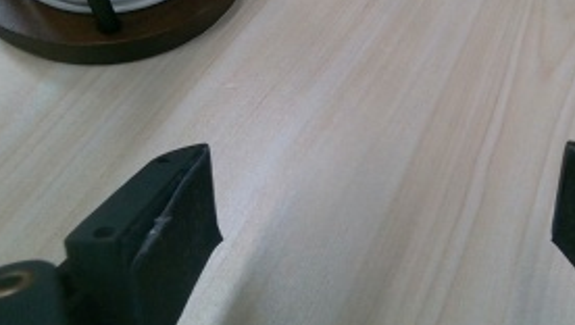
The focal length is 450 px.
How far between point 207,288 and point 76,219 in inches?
1.77

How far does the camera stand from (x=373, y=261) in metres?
0.140

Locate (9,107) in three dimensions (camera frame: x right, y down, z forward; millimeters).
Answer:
(-92, -19, 161)

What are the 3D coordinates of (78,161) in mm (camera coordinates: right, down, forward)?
(-66, -1, 152)

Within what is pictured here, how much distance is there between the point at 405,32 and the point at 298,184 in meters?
0.084

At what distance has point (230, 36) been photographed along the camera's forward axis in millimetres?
179

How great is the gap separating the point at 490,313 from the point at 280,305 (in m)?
0.064

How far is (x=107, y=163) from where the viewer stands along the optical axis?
6.00 inches

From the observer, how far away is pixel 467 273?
0.454ft

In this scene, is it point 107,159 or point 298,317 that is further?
point 107,159

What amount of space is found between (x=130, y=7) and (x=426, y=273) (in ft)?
0.447

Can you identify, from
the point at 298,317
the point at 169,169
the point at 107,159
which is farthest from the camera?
the point at 107,159

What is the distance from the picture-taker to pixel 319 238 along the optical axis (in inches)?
5.61

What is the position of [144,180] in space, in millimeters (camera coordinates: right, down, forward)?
(-25, 3, 84)

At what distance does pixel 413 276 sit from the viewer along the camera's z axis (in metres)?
0.138

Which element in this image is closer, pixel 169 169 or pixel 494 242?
pixel 169 169

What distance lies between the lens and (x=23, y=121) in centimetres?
15.8

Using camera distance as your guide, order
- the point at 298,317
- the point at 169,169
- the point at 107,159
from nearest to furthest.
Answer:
the point at 169,169, the point at 298,317, the point at 107,159

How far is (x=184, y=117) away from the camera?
16.1 centimetres

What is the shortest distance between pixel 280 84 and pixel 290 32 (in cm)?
2.6

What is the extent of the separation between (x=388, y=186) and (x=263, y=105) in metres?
0.053

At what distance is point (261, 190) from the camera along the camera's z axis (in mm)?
150

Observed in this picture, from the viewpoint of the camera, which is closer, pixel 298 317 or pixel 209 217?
pixel 209 217
